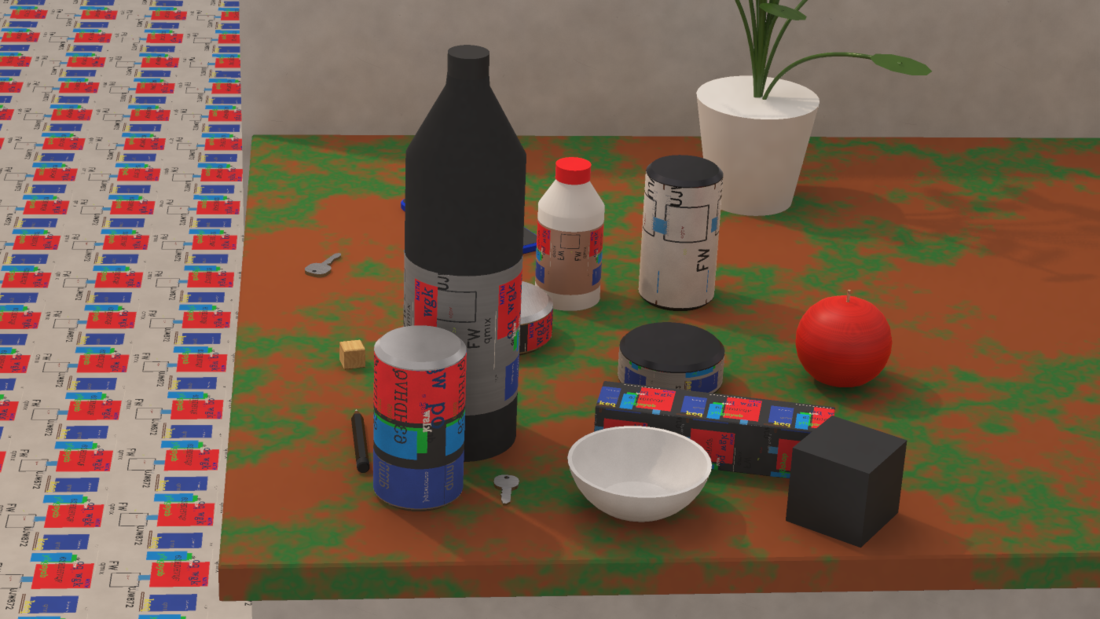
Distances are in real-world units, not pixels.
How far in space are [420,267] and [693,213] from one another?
1.130 ft

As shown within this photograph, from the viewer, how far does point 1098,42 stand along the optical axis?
92.20 inches

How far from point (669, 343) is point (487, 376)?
20.2cm

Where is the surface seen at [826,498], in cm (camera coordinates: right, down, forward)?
(19.8, 13.5, 163.8)

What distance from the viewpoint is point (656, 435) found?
5.594 ft

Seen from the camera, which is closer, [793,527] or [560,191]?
[793,527]

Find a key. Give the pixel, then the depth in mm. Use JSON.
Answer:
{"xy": [506, 487], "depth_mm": 1688}

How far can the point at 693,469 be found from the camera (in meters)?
1.683

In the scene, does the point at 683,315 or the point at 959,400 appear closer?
the point at 959,400

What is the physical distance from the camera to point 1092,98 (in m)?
2.369

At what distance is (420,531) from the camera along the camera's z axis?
64.30 inches

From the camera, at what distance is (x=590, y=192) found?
1.939 meters

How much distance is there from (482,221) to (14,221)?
2645 millimetres

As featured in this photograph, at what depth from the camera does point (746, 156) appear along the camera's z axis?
213.2cm

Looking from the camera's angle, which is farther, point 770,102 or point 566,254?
point 770,102

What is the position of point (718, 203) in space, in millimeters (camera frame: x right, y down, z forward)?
(144, -90, 1946)

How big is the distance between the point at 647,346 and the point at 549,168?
1.507ft

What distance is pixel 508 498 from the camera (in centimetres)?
167.5
